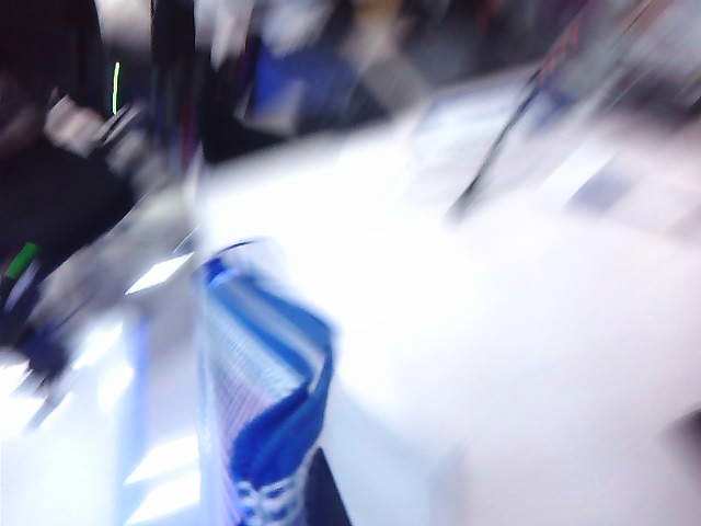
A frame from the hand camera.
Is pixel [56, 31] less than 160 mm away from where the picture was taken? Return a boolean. False
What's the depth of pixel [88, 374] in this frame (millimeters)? Approx. 516 mm.
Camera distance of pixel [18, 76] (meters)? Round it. Approx. 0.30 m.
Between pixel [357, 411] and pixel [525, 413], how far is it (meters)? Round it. Approx. 0.14 m.
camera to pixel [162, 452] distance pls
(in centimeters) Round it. Approx. 44 cm.
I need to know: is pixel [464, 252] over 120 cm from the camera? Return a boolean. False
